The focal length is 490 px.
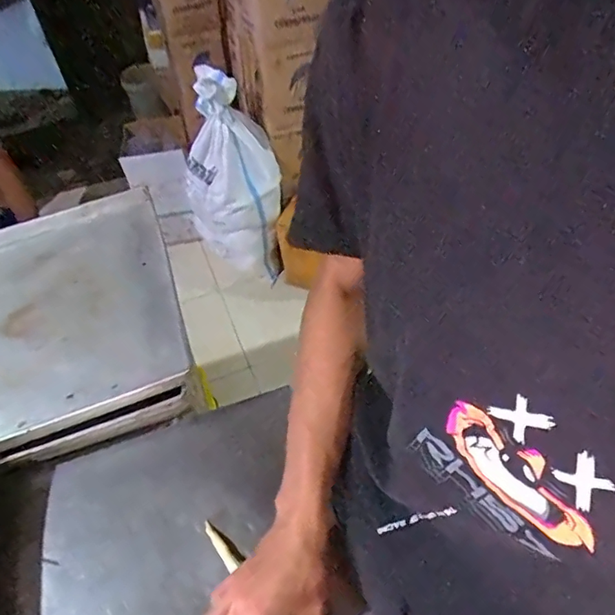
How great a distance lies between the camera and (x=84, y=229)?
901 mm

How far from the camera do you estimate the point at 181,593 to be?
0.504m

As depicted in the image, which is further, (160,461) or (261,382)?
(261,382)

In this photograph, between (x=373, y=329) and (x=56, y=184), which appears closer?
(x=373, y=329)

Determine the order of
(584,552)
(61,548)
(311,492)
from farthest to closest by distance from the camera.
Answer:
(61,548)
(311,492)
(584,552)

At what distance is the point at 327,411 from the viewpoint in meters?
0.452

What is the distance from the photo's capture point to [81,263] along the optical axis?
0.794 m

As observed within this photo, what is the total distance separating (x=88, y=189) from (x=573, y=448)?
2.659 meters

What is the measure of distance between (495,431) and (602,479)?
0.048 metres

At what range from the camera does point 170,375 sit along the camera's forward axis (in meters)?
0.573

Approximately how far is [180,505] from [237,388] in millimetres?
1215

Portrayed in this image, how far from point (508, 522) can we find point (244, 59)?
6.092 ft

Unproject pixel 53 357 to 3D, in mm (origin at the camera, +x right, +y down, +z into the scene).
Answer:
(-353, 70, 681)

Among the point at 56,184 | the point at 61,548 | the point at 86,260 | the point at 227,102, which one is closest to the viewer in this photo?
the point at 61,548

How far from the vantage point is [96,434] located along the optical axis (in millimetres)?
587

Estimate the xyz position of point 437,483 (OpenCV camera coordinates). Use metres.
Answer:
(0.074, 0.101, 0.280)

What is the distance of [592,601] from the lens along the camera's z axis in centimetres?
22.5

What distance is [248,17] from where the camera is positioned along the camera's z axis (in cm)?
161.0

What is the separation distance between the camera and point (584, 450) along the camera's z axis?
0.190m

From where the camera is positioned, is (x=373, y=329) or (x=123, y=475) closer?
(x=373, y=329)

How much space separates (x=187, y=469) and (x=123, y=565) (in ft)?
0.385

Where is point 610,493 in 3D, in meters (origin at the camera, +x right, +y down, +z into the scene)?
(0.115, 0.071, 0.186)

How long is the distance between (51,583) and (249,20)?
65.05 inches
